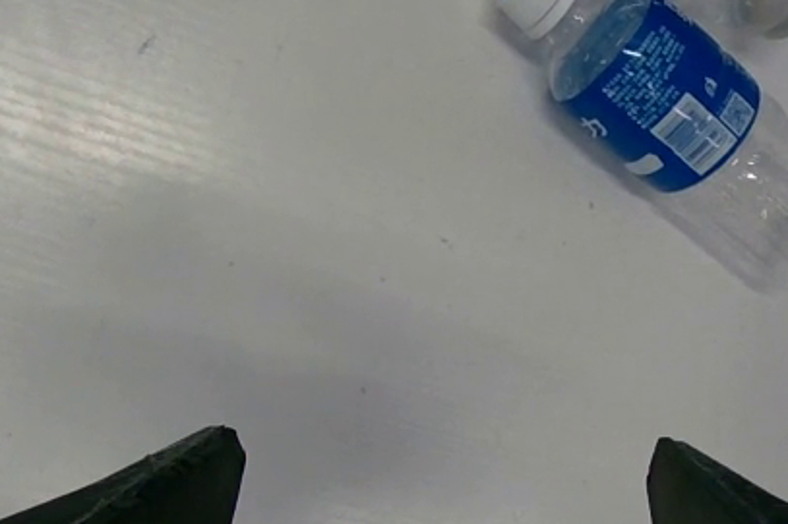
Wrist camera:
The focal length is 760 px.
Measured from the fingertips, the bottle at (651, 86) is 214mm away.
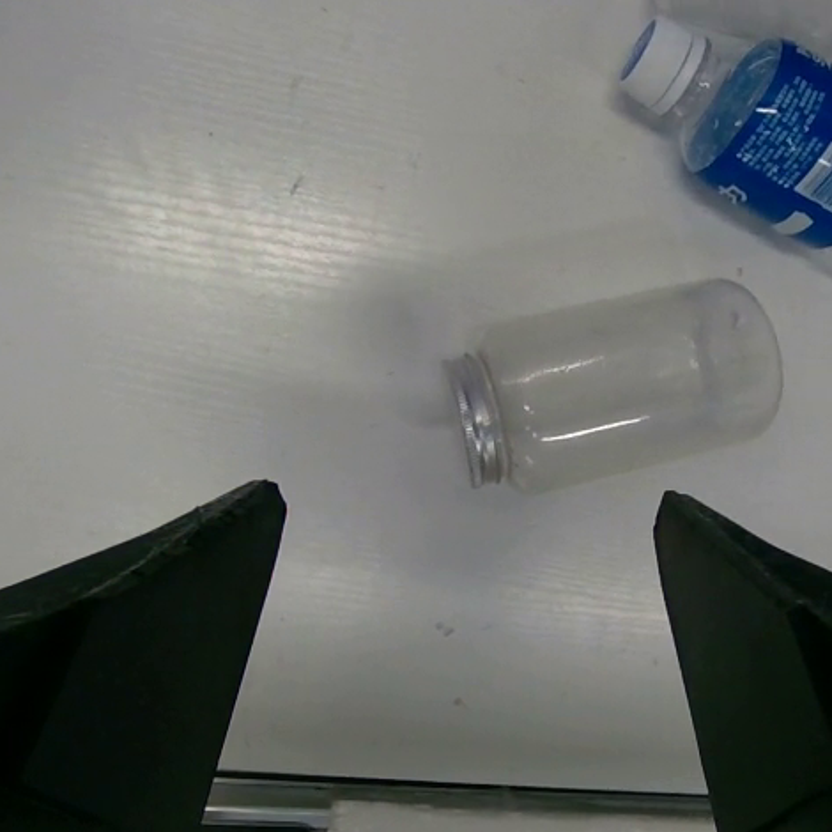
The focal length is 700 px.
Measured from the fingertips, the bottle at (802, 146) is 205mm away.
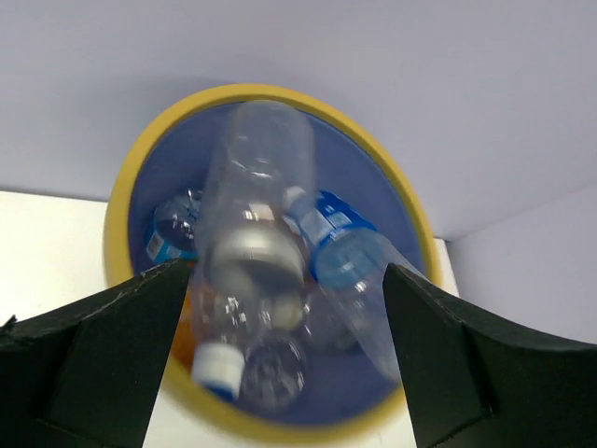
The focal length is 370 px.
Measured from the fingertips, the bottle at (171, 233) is 193mm away.
